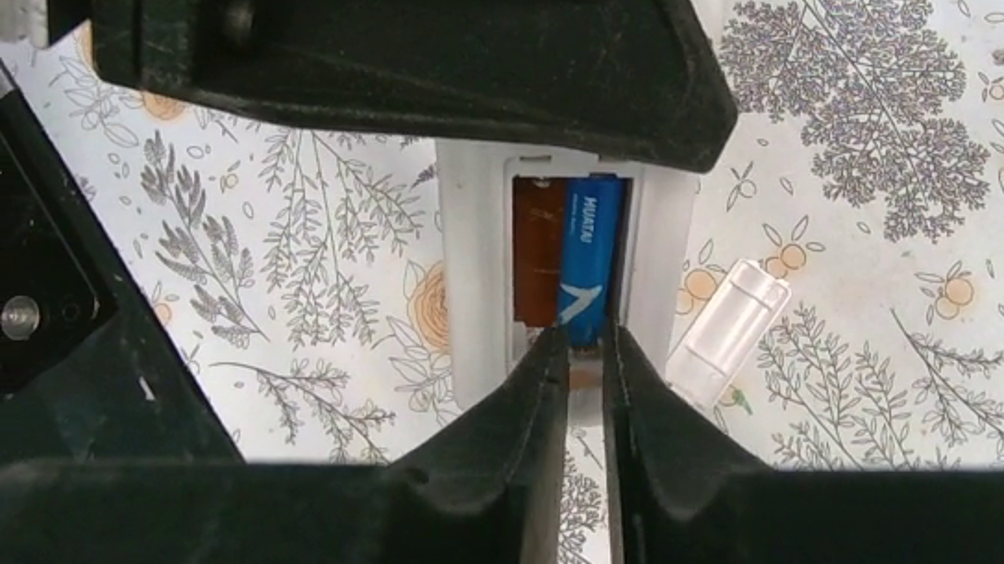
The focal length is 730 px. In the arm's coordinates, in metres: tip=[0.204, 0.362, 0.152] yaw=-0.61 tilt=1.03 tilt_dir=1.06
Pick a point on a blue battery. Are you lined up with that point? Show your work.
Blue battery: at (594, 196)
Spot straight below the gripper: (585, 343)
Offset right in the image ≈ 0.005 m
Offset up in the image ≈ 0.026 m
Image right, in the arm's axes = (cos(yaw), sin(yaw)) = (cos(-0.61), sin(-0.61)) = (0.820, -0.573)
Image up, in the arm's axes = (-sin(yaw), cos(yaw)) = (0.573, 0.820)
Move = offset right × image right + offset up × image up = 0.005 × (0.820, -0.573) + 0.026 × (0.573, 0.820) = (0.019, 0.018) m
Goal = tip + move = (0.204, 0.362) + (0.019, 0.018) = (0.223, 0.380) m
Length of the move = √(0.019² + 0.018²) = 0.026 m
Lined up (within 0.02 m)? 0.026 ≥ 0.02, so no
